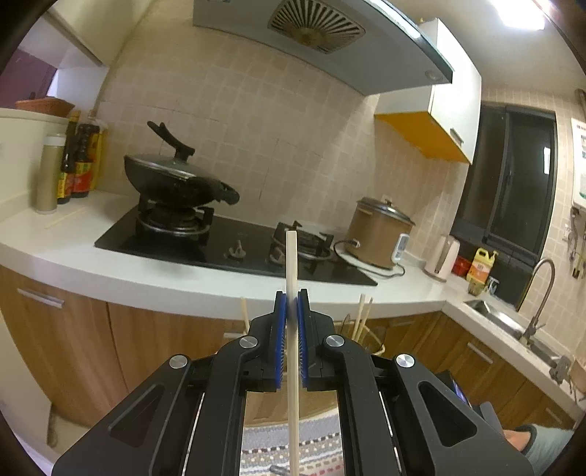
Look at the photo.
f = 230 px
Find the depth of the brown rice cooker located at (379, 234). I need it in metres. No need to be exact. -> 0.82
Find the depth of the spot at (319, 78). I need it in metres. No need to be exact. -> 0.81
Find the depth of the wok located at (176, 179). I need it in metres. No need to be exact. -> 0.41
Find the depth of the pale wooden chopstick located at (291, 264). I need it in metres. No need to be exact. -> 0.14
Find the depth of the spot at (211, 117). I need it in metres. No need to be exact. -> 0.73
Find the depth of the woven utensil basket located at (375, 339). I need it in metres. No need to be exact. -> 0.29
